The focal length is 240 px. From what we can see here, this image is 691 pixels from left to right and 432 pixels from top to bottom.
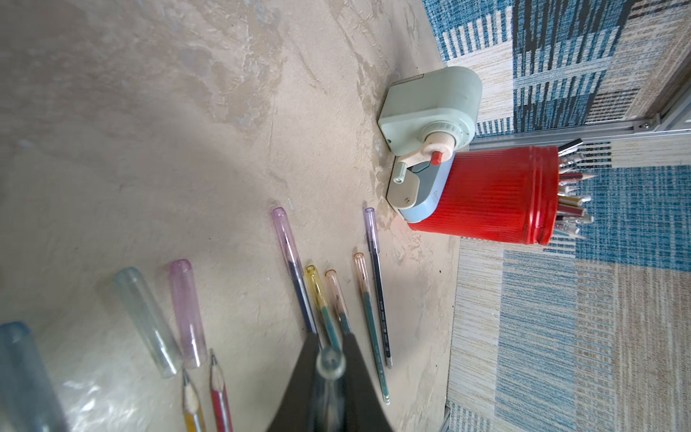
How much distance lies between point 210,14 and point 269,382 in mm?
196

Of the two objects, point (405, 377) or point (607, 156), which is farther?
point (607, 156)

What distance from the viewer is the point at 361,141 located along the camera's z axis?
0.756 feet

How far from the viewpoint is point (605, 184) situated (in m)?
0.58

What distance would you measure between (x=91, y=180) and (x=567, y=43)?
65.6 cm

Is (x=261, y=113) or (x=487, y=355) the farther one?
(x=487, y=355)

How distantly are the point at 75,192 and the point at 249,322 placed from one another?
0.317 feet

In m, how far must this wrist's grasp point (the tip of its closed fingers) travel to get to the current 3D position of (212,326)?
0.07

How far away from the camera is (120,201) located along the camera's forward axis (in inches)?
3.71

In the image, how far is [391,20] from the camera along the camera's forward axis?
273 mm

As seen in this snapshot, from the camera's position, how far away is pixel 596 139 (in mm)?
599

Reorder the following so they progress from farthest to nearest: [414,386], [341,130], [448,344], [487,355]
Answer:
1. [487,355]
2. [448,344]
3. [414,386]
4. [341,130]

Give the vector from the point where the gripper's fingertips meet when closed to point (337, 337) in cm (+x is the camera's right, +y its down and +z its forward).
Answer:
(0.2, 4.7, 10.2)

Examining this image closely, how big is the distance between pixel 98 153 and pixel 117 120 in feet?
0.04

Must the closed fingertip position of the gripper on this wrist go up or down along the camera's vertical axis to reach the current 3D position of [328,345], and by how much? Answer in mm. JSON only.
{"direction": "down", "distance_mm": 50}

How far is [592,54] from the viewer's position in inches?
17.07

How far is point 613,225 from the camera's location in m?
0.56

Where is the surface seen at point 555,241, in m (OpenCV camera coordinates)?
(0.562, 0.076, 0.613)

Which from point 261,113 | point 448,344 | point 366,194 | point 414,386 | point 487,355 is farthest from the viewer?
point 487,355

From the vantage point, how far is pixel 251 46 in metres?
0.14

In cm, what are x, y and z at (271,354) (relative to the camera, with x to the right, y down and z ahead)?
(-4.0, 8.6, 15.3)

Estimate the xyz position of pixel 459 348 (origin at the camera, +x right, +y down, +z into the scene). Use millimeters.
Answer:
(348, 363, 673)

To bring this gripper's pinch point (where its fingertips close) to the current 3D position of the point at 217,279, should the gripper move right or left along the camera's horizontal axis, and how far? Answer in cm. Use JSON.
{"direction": "left", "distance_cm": 6.1}

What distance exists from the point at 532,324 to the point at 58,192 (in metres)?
0.83

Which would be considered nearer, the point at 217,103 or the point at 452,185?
the point at 217,103

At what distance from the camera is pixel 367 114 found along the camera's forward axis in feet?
0.79

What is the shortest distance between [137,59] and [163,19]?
0.072ft
